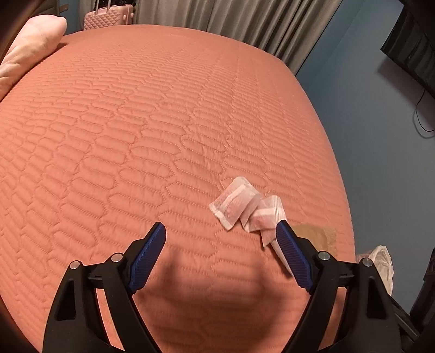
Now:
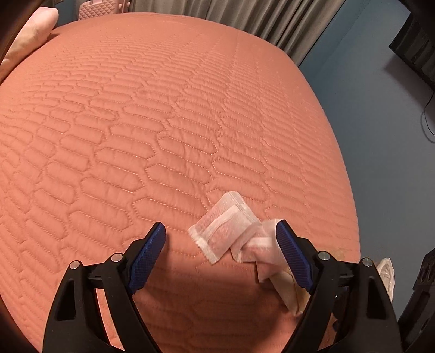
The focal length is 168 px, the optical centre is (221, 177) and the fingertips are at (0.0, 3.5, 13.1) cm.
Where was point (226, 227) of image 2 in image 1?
[238, 199]
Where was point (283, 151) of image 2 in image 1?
[279, 150]
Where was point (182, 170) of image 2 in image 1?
[202, 164]
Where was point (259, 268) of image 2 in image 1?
[263, 236]
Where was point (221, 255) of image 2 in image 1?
[234, 223]
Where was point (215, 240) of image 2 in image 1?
[229, 210]
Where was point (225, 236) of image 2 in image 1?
[237, 206]
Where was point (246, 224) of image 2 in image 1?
[251, 195]
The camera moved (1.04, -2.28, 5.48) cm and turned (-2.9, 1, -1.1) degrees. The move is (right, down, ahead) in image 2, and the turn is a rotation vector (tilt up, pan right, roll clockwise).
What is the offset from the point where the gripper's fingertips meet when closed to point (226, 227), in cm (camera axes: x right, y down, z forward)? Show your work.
Match in image 1: (238, 199)
Lens distortion: small
With the camera's turn undone = (238, 199) rotated by (2.9, -1, 1.1) degrees = (235, 191)
Disparity in y = 191 - 227 = -36 px
Pixels from centre = 191 - 177 = 14 px
Depth = (focal length × move down - pixels from centre × move ahead) / disparity = (168 × (-2.28) - 14 × 5.48) / (-36) = (-383.04 - 76.72) / (-36) = -459.76 / (-36) = 12.8 cm
Right of the camera = (x - centre x) × depth / focal length = (226 - 221) × 12.8 / 168 = 0.4 cm
Down from the camera = (y - centre y) × depth / focal length = (227 - 177) × 12.8 / 168 = 3.8 cm
Offset = (right, down, depth) - fingertips = (0.4, 3.8, 12.8) - (0.0, 3.5, 13.1) = (0.4, 0.3, -0.3) cm
Between the fingers? yes
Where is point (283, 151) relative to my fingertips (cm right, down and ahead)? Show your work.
Match in image 1: (279, 150)
Lens distortion: small
With the camera's turn undone = (279, 150) rotated by (2.9, -1, 1.1) degrees = (277, 142)
Disparity in y = 142 - 151 = -9 px, too small to triangulate
Depth ≈ 23.1 cm
Right of the camera ≈ 9.0 cm
Down from the camera ≈ -3.9 cm
Offset = (right, down, depth) - fingertips = (9.0, -3.9, 23.1) - (0.0, 3.5, 13.1) = (9.0, -7.4, 10.0) cm
Between the fingers? no
